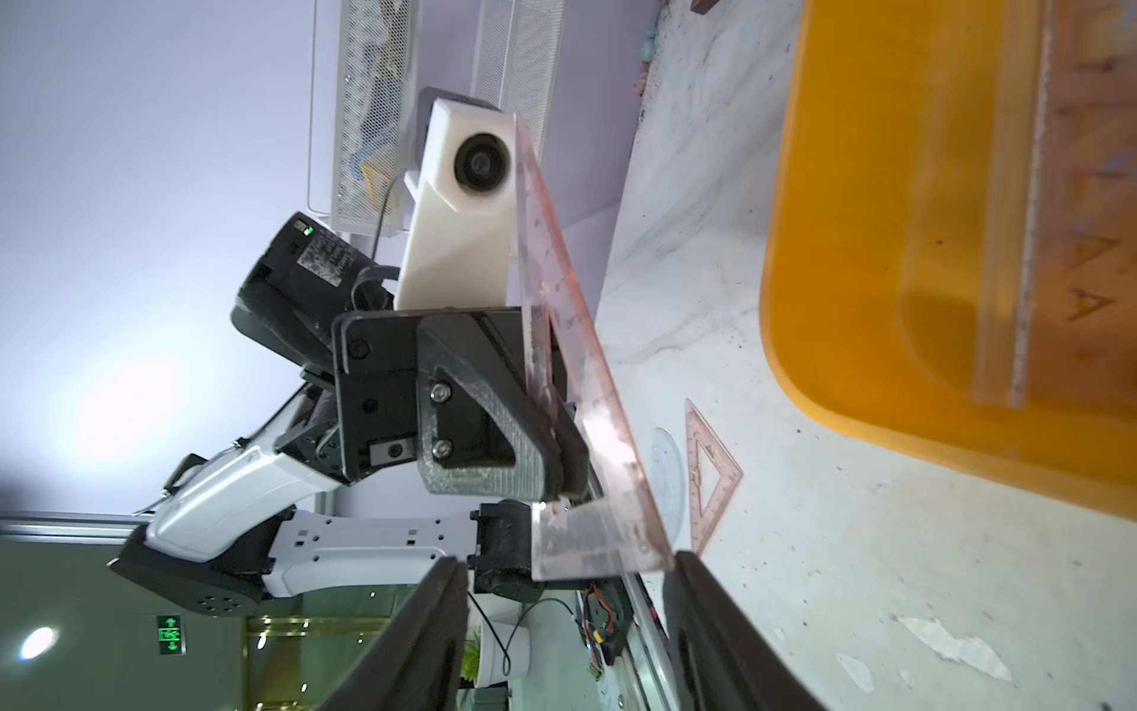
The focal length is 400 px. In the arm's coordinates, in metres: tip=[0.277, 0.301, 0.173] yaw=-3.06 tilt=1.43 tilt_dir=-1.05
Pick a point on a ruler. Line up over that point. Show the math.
Ruler: pixel (704, 440)
Spot straight below the gripper: (1020, 608)
Gap right in the image ≈ -0.141 m
Gap up in the image ≈ 0.119 m
Image right, in the arm's axes = (cos(yaw), sin(yaw)) = (cos(-3.06), sin(-3.06)) = (-0.997, -0.082)
Image up, in the arm's axes = (-sin(yaw), cos(yaw)) = (0.082, -0.997)
Move = gap right × image right + gap up × image up = -0.141 × (-0.997, -0.082) + 0.119 × (0.082, -0.997) = (0.150, -0.107) m
Goal = tip + move = (0.277, 0.301) + (0.150, -0.107) = (0.427, 0.194) m
Length of the move = √(0.150² + (-0.107)²) = 0.184 m
Already lined up (within 0.02 m)? 0.184 ≥ 0.02, so no
